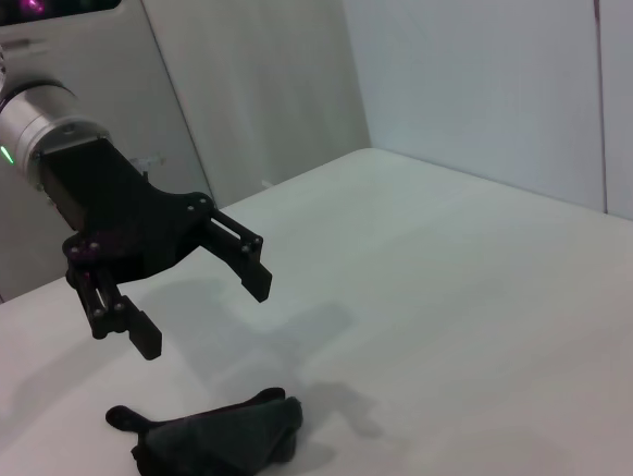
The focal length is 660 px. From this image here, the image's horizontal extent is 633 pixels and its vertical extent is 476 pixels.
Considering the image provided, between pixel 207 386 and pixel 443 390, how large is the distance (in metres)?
0.186

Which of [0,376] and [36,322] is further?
[36,322]

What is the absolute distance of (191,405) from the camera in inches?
19.80

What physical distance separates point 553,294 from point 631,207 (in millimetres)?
128

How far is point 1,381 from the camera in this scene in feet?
1.958

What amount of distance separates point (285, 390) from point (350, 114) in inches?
32.06

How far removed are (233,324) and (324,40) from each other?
0.751 m

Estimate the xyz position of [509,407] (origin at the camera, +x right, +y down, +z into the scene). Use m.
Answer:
(0.125, 0.110, 0.428)

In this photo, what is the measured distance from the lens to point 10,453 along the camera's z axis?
1.654ft

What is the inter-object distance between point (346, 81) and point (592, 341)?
82.1 centimetres

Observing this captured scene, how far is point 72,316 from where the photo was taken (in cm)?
67.3

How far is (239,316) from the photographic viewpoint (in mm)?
601

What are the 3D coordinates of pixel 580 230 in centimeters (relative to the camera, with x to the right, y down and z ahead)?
(24.0, -0.7, 59.8)

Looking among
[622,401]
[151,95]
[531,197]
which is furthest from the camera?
[151,95]

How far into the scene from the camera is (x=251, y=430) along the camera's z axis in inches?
15.95

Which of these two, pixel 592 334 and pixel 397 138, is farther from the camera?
pixel 397 138

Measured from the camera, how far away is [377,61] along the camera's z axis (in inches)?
32.37

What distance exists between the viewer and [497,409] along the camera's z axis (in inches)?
16.89

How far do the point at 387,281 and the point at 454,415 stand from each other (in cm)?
18.4

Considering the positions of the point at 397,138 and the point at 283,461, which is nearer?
the point at 283,461

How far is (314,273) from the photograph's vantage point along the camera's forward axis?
2.092 ft

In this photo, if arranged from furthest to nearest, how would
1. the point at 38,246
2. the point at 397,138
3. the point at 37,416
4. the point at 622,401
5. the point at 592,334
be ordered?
the point at 38,246 > the point at 397,138 > the point at 37,416 > the point at 592,334 > the point at 622,401

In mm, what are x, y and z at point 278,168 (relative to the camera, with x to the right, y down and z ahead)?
(-91, -169, 1592)
